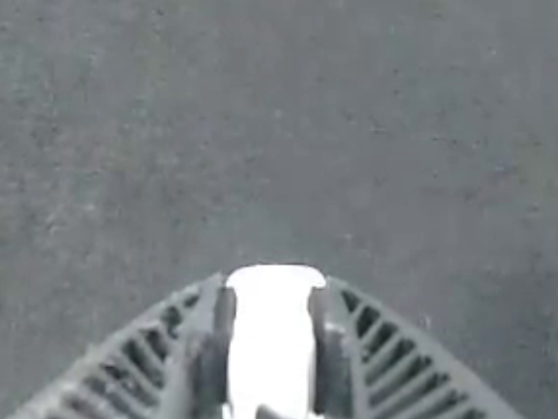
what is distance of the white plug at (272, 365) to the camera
I'd say 12.2 centimeters.
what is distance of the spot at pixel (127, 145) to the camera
I'd say 23.6 centimeters.
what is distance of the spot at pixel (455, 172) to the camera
I'd say 22.6 centimeters.
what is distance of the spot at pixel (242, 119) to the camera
I'd say 23.7 centimeters.
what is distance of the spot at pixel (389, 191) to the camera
I'd say 22.5 centimeters.
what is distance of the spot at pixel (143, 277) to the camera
I'd say 22.1 centimeters.
